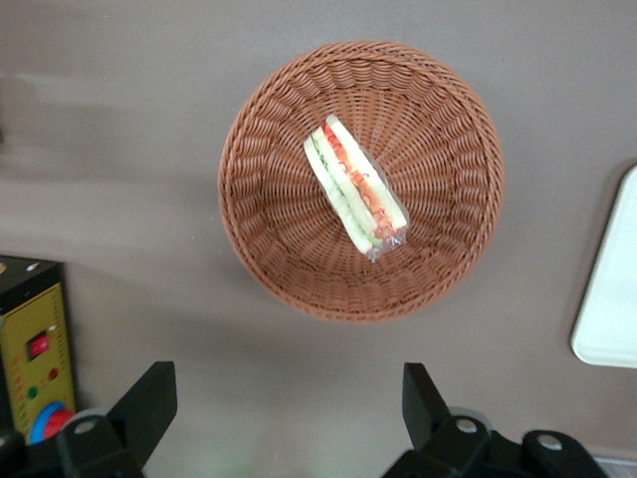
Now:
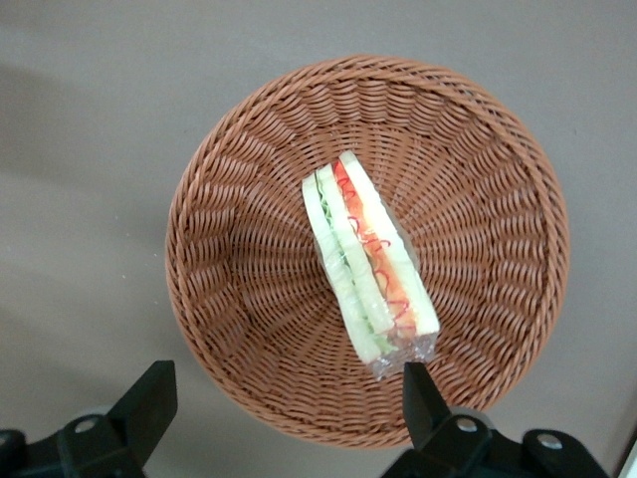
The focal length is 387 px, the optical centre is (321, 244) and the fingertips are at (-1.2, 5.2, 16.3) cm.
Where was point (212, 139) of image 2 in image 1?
[235, 128]
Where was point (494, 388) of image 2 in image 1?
[465, 263]
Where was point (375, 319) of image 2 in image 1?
[365, 225]
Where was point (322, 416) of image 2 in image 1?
[351, 305]
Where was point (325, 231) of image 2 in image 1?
[325, 175]
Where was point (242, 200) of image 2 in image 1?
[264, 165]
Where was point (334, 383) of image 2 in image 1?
[357, 283]
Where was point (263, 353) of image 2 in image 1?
[301, 271]
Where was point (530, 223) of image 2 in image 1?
[472, 139]
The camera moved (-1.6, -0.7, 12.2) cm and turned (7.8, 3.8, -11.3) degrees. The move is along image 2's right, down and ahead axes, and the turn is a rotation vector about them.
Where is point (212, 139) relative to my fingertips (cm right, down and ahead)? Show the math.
Match in image 1: (235, 128)
Lens distortion: small
Without the rotation = (235, 128) rotated by (-7.8, -3.8, 11.3) degrees = (230, 165)
Disparity in y = 165 - 139 = 26 px
Pixels from centre = 165 - 244 = -79 px
Depth = (focal length · move down - pixels from centre · move ahead) / disparity = (387 · (-0.7) - (-79) · 12.2) / 26 = (-270.9 - (-963.8)) / 26 = 692.9 / 26 = 26.6 cm
Right of the camera = (x - centre x) · depth / focal length = (212 - 321) · 26.6 / 387 = -7.5 cm
Down from the camera = (y - centre y) · depth / focal length = (139 - 244) · 26.6 / 387 = -7.2 cm
Offset = (right, down, depth) - fingertips = (-7.5, -7.2, 26.6) - (-1.2, 5.2, 16.3) = (-6.3, -12.4, 10.3) cm
Would closing now pinch that exact spot? no
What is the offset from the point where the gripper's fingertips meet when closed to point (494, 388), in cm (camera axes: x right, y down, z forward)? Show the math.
Match in image 1: (465, 263)
Lens distortion: small
Without the rotation = (465, 263) rotated by (-7.8, -3.8, 11.3) degrees = (428, 341)
Disparity in x = 428 - 494 = -66 px
Pixels from centre = 428 - 321 = 107 px
Depth = (focal length · move right - pixels from centre · move ahead) / disparity = (387 · (-1.6) - 107 · 12.2) / (-66) = (-619.2 - 1305.4) / (-66) = -1924.6 / (-66) = 29.2 cm
Right of the camera ≈ 13.2 cm
Down from the camera ≈ 11.0 cm
Offset = (right, down, depth) - fingertips = (13.2, 11.0, 29.2) - (-1.2, 5.2, 16.3) = (14.4, 5.8, 12.9) cm
Would closing now pinch that exact spot? no
